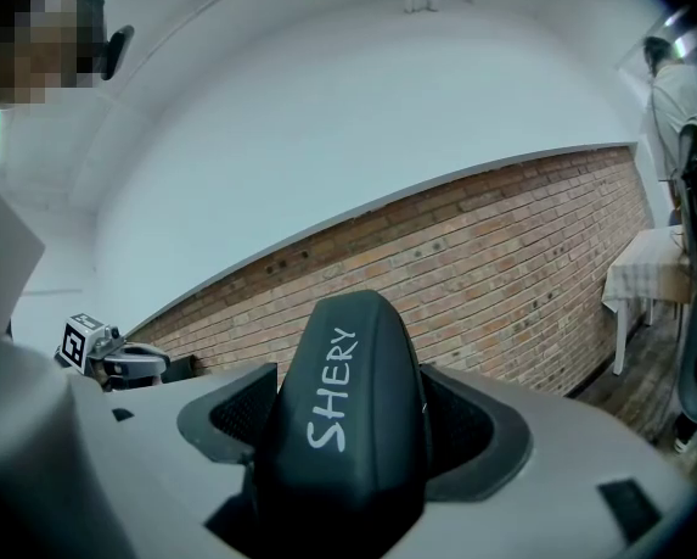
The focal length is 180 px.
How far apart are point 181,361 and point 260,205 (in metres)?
1.143

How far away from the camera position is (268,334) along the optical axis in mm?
845

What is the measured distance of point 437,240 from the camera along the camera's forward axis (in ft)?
2.328

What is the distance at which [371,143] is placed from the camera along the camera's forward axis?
23.52 inches

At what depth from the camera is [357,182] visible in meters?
0.613

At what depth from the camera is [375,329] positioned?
0.258 feet

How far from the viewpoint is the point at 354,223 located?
760mm

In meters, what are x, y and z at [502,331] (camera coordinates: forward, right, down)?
(0.671, 0.689, 0.234)

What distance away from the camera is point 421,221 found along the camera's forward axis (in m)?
0.717

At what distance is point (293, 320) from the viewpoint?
820 millimetres

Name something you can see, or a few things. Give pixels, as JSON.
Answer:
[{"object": "case", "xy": [348, 380]}]

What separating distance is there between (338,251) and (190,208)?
2.602 ft

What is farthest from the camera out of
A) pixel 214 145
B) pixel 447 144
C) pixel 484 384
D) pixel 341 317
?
pixel 214 145

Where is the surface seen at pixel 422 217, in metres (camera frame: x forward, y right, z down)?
(0.715, 0.309, -0.257)

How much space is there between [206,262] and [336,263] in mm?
607

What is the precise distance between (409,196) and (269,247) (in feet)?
2.006

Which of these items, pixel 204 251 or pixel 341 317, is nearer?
pixel 341 317

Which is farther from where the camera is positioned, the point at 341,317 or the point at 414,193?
the point at 414,193
